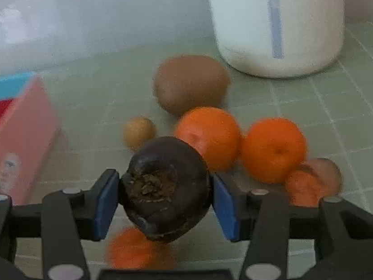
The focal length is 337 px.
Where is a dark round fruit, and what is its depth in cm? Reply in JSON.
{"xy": [165, 194], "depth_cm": 11.3}
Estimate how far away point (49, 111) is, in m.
0.276
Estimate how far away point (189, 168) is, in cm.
11.7
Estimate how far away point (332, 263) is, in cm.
5.6
